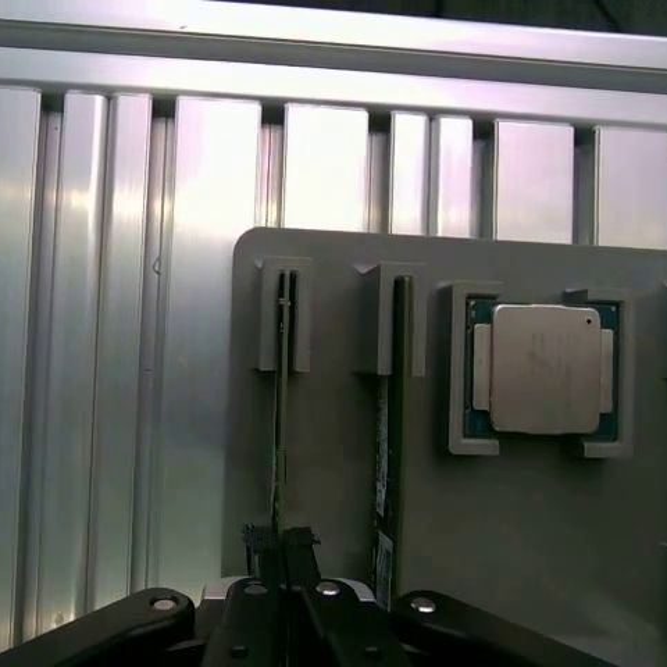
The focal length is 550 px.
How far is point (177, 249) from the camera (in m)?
0.195
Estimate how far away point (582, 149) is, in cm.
21.1
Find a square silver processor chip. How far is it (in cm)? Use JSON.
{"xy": [546, 374], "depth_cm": 18.0}
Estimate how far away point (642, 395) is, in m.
0.196
